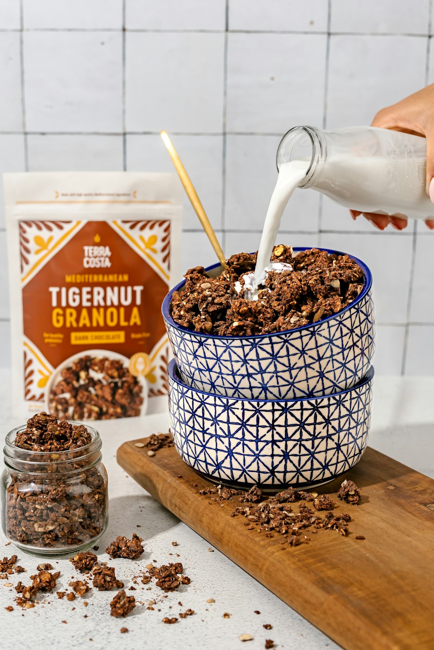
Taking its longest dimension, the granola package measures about 8.8in.
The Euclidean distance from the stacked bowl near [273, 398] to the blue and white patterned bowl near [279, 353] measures 1.4in.
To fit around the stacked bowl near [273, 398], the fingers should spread 5.7in.
